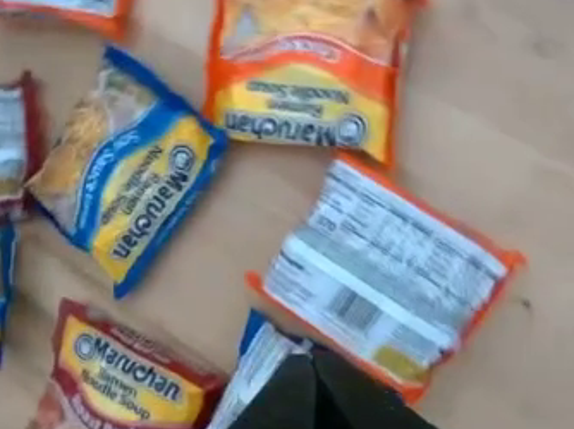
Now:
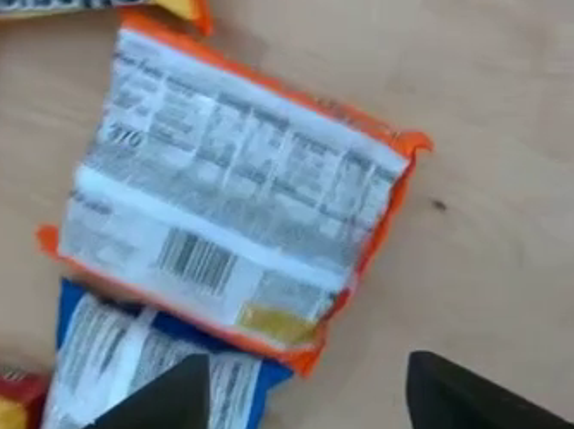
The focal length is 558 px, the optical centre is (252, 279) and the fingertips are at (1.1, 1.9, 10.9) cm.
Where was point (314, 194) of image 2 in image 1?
[441, 280]
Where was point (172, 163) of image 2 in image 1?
[352, 245]
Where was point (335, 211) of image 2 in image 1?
[454, 293]
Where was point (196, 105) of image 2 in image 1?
[375, 212]
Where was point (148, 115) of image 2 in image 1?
[343, 213]
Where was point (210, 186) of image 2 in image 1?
[374, 263]
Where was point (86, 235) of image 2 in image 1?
[284, 281]
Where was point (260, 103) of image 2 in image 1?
[416, 217]
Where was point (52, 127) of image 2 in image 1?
[272, 211]
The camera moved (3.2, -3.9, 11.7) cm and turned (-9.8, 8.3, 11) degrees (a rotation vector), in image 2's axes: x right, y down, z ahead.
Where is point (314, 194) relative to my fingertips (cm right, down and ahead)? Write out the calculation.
Match in image 1: (441, 280)
Lens distortion: small
With the camera's turn undone = (441, 280) rotated by (9.8, -8.3, -11) degrees = (345, 158)
Parallax in y = 158 - 194 = -36 px
Pixels from centre = 158 - 279 = -121 px
Depth = (focal length * move down - pixels from centre * move ahead) / parallax = (558 * (-3.9) - (-121) * 11.7) / (-36) = (-2176.2 - (-1415.7)) / (-36) = -760.5 / (-36) = 21.1 cm
Right of the camera = (x - centre x) * depth / focal length = (314 - 252) * 21.1 / 558 = 2.3 cm
Down from the camera = (y - centre y) * depth / focal length = (194 - 279) * 21.1 / 558 = -3.2 cm
Offset = (right, down, depth) - fingertips = (2.3, -3.2, 21.1) - (1.1, 1.9, 10.9) = (1.2, -5.1, 10.2) cm
Between the fingers? no
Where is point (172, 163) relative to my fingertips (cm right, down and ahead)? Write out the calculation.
Match in image 1: (352, 245)
Lens distortion: small
With the camera's turn undone = (352, 245) rotated by (9.8, -8.3, -11) degrees = (254, 138)
Parallax in x = 254 - 172 = 82 px
Pixels from centre = 254 - 252 = 2 px
Depth = (focal length * move right - pixels from centre * move ahead) / parallax = (558 * 3.2 - 2 * 11.7) / 82 = (1785.6 - 23.4) / 82 = 1762.2 / 82 = 21.5 cm
Right of the camera = (x - centre x) * depth / focal length = (172 - 252) * 21.5 / 558 = -3.1 cm
Down from the camera = (y - centre y) * depth / focal length = (163 - 279) * 21.5 / 558 = -4.5 cm
Offset = (right, down, depth) - fingertips = (-3.1, -4.5, 21.5) - (1.1, 1.9, 10.9) = (-4.2, -6.4, 10.6) cm
Between the fingers? no
